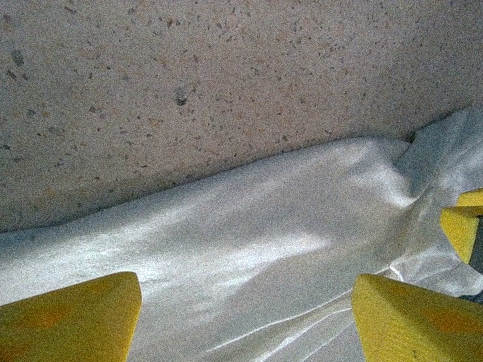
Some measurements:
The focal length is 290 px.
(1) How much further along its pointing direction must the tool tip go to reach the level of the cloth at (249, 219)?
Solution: 8.5 centimetres.
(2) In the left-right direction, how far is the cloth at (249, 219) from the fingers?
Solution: Right 0.2 centimetres.
